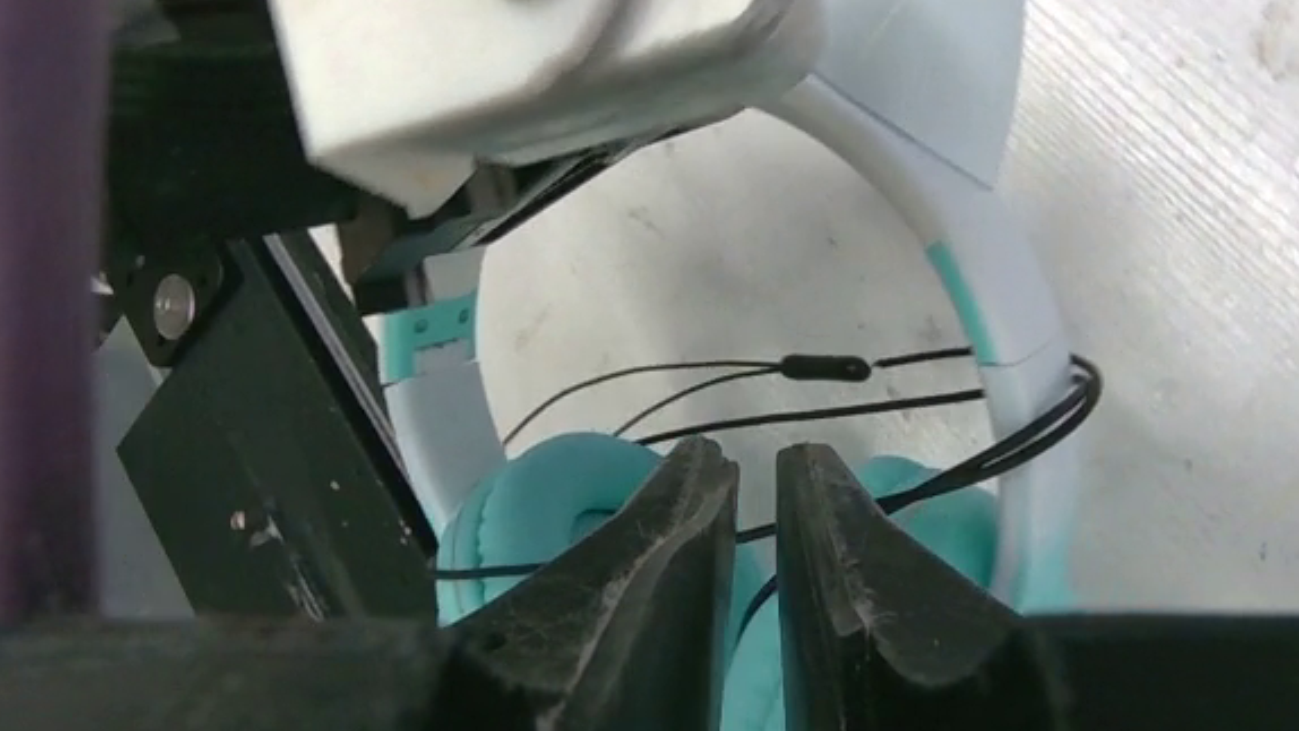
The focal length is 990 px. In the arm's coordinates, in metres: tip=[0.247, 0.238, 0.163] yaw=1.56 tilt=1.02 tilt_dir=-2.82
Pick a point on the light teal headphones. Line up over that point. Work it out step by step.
Light teal headphones: at (908, 89)
Where the gripper would land: (1006, 428)
Error right in the image ≈ 0.016 m, after correcting for the viewing angle (in raw pixels, the point is left of the landing spot)
Error up in the image ≈ 0.063 m
Image right, in the arm's axes = (cos(yaw), sin(yaw)) = (cos(1.56), sin(1.56)) = (0.011, 1.000)
Image up, in the arm's axes = (-sin(yaw), cos(yaw)) = (-1.000, 0.011)
Move = error right × image right + error up × image up = 0.016 × (0.011, 1.000) + 0.063 × (-1.000, 0.011) = (-0.063, 0.017) m
Goal = tip + move = (0.247, 0.238) + (-0.063, 0.017) = (0.184, 0.255) m
Distance to move = √((-0.063)² + 0.017²) = 0.065 m
Already lined up (within 0.02 m)? 0.065 ≥ 0.02, so no
